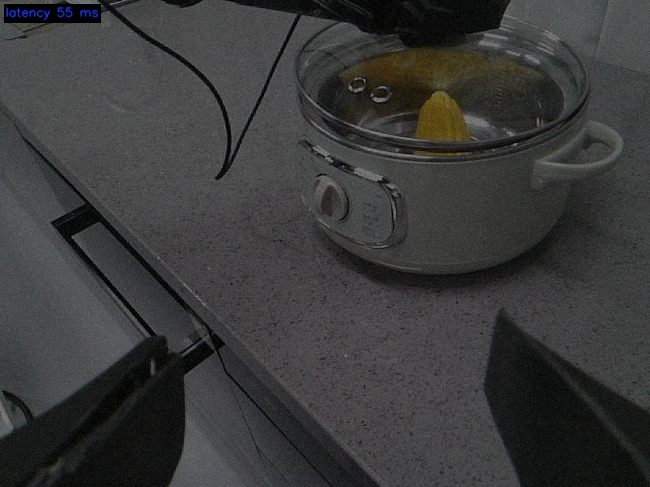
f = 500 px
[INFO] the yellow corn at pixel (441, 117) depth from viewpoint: 460 mm.
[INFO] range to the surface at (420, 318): 409 mm.
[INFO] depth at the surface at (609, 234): 460 mm.
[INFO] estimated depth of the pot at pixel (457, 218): 368 mm.
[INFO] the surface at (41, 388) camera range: 1431 mm.
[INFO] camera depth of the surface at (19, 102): 771 mm.
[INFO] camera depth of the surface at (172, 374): 108 mm.
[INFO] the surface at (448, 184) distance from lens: 349 mm.
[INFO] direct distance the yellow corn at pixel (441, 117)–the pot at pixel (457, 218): 133 mm.
